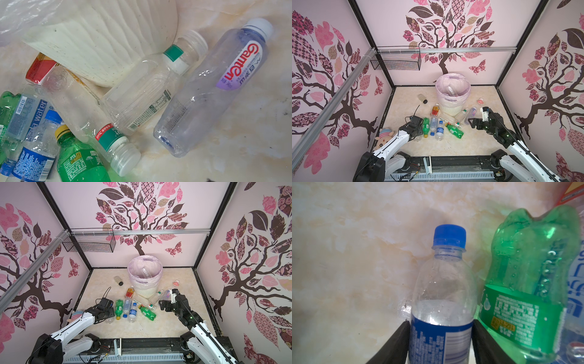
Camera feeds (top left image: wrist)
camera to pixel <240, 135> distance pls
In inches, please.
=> The z-distance from the camera to pixel <240, 135> is 9.6 inches.
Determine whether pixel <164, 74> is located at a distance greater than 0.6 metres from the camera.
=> No.
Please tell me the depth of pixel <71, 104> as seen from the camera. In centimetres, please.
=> The depth of pixel <71, 104> is 28.2 centimetres.
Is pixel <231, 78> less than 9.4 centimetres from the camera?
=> No.
